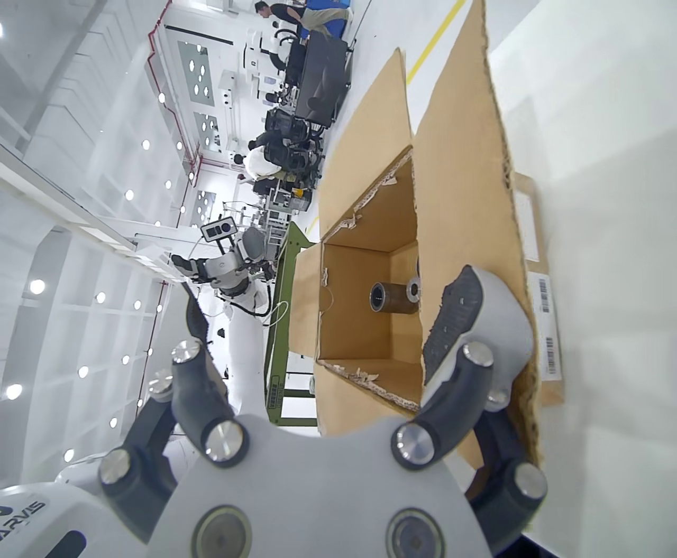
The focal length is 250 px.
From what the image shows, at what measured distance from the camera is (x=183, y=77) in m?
5.33

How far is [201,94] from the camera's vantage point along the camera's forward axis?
5621mm

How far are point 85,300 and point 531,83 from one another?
661.5cm

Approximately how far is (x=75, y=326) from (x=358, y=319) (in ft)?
20.22

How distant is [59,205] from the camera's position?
143.18 inches

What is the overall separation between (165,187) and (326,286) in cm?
749.1

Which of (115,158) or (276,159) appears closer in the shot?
(276,159)

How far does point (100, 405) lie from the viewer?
16.176ft

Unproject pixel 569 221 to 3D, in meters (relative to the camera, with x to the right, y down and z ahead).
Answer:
(0.240, -0.046, 0.230)

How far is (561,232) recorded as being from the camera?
0.24m

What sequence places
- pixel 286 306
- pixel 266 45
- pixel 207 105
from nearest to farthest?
pixel 286 306
pixel 266 45
pixel 207 105

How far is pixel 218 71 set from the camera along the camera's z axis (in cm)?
508.1

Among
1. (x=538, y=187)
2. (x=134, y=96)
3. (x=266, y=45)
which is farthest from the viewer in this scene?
(x=134, y=96)

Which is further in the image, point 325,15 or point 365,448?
point 325,15

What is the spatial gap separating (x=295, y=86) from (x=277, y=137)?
30.61 inches

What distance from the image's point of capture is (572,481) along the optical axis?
0.19m

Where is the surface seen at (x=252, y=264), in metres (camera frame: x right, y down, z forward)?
(-0.135, -0.007, 0.444)

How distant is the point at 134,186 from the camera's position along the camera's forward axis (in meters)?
5.33

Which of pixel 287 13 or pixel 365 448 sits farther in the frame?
pixel 287 13

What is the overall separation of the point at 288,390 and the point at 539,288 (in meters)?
1.16

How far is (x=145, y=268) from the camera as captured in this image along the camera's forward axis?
6497 mm

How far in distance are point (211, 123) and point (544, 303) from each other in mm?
7665

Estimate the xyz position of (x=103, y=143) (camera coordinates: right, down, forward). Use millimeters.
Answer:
(-4010, -2229, 4262)
